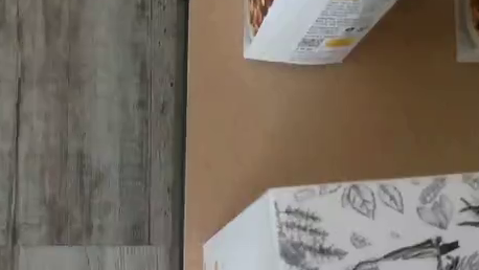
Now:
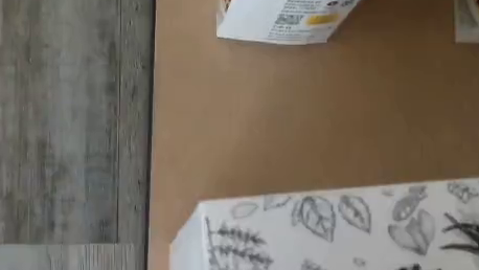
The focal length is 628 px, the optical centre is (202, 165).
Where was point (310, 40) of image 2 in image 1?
[327, 60]
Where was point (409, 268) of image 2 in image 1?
[433, 239]
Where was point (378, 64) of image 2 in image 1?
[387, 82]
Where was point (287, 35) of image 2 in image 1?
[307, 56]
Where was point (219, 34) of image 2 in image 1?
[245, 55]
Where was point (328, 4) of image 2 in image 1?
[346, 30]
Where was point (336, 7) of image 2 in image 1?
[352, 33]
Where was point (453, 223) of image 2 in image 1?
[467, 205]
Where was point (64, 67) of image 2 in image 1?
[100, 85]
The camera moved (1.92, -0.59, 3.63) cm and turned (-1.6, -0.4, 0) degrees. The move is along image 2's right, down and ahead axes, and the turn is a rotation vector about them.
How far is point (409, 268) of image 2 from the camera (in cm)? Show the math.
Match in image 1: (433, 239)
Lens distortion: small
Corrected for the turn = (433, 239) rotated by (1.6, 0.4, 0) degrees = (437, 221)
Shift in y = 221 - 268 = -47 px
Pixels from centre = 221 - 165 = 56 px
Depth = (focal length · move down - pixels from centre · move ahead) / shift = (628 · (-0.59) - 56 · 3.63) / (-47) = (-370.52 - 203.28) / (-47) = -573.8 / (-47) = 12.2 cm
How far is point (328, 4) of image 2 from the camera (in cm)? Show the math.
Match in image 1: (346, 30)
Lens distortion: small
Corrected for the turn = (346, 30) rotated by (1.6, 0.4, 0) degrees = (352, 11)
Shift in x = 352 - 328 = 24 px
Pixels from centre = 352 - 202 = 150 px
Depth = (focal length · move right - pixels from centre · move ahead) / shift = (628 · 1.92 - 150 · 3.63) / 24 = (1205.76 - 544.5) / 24 = 661.26 / 24 = 27.6 cm
